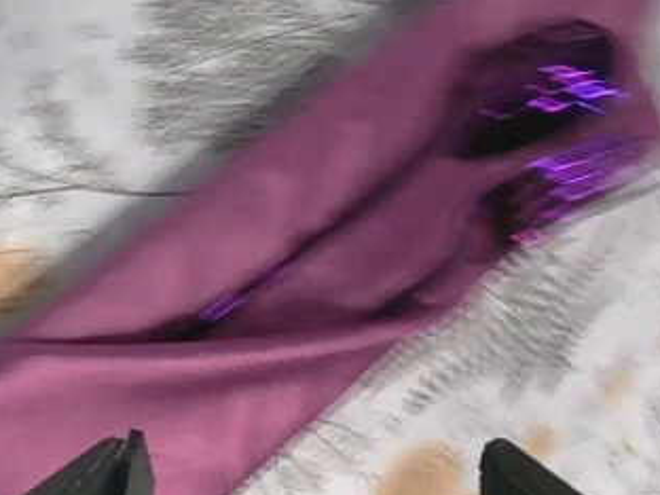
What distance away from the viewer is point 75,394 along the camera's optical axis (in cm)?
21.5

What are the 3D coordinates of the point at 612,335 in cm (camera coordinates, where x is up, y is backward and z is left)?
(-3.4, -34.4, -10.7)

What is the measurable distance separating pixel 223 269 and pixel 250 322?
0.019 metres

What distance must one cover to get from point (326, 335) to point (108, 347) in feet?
0.199

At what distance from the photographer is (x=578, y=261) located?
317mm

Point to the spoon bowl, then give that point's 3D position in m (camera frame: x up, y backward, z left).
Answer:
[538, 83], at (0.042, -0.240, -0.054)

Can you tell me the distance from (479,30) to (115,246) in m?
0.106

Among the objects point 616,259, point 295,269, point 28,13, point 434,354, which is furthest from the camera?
point 616,259

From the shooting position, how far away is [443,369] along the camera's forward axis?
0.996 feet

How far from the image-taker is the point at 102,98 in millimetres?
208

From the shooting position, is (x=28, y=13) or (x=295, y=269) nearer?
(x=28, y=13)

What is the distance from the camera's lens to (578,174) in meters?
0.255

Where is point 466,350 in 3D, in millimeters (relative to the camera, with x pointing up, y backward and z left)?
(-35, -305, -46)

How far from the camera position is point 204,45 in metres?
0.216

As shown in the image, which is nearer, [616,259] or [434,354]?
[434,354]

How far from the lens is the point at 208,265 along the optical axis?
0.224m

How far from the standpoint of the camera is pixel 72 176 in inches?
8.34

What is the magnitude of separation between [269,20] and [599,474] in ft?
0.835
